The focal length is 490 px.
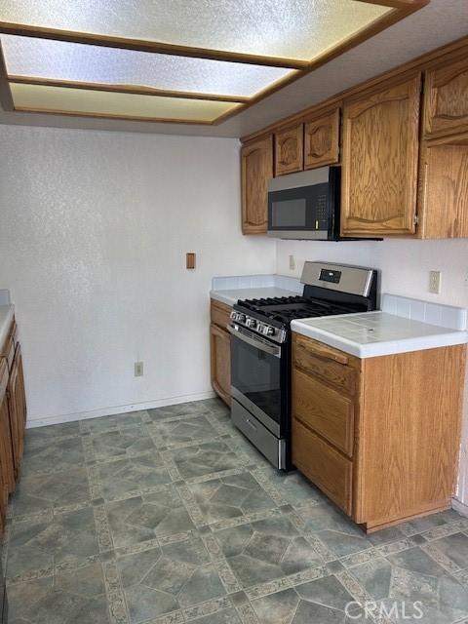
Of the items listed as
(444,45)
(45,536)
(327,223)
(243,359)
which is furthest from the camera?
(243,359)

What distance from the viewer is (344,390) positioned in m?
2.18

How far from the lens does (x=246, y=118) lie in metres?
3.05

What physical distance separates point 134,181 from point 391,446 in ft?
8.17

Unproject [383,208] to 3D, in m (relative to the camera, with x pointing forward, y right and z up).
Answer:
(2.31, 0.71, 0.49)

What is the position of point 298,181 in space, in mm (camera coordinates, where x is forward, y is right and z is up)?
(2930, 390, 784)

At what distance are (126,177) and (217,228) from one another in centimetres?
79

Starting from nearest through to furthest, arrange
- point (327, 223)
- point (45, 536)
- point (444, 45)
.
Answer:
point (444, 45)
point (45, 536)
point (327, 223)

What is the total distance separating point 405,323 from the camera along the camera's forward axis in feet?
8.11

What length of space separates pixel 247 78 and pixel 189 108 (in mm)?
672

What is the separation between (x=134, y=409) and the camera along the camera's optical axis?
3.75 meters

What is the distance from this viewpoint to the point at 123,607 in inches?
71.8

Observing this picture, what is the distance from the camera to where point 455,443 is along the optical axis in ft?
7.63

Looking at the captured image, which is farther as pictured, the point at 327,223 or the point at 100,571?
the point at 327,223

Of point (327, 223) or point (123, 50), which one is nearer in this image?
point (123, 50)

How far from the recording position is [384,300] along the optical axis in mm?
2748

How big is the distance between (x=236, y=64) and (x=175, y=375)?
95.1 inches

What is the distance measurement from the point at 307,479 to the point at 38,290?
7.12 ft

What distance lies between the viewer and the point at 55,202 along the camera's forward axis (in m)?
3.33

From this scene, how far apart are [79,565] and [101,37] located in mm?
2081

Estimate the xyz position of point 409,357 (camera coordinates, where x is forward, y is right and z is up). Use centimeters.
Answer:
(215, 78, -20)

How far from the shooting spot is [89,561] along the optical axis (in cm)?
208

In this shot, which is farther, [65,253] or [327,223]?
[65,253]
